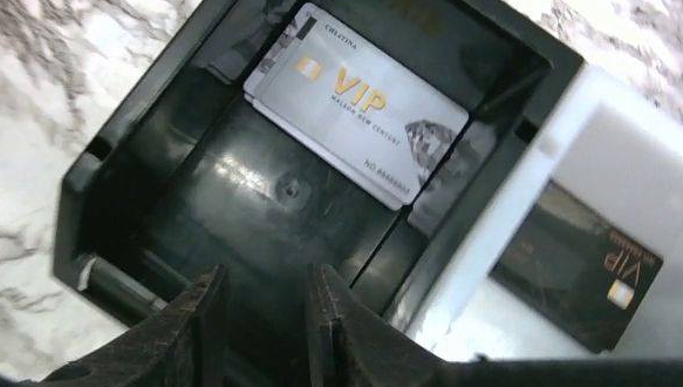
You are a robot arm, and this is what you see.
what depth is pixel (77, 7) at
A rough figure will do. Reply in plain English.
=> Around 0.24 meters.
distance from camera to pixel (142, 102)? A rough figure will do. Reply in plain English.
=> Depth: 0.16 meters.
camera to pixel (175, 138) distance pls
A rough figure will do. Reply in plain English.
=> Maybe 0.21 meters.
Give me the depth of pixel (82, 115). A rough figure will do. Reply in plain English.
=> Looks like 0.24 meters.
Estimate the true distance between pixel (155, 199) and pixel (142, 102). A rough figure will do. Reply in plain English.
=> Around 0.08 meters, point to point.
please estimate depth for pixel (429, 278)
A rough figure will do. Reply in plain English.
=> Close to 0.17 meters.
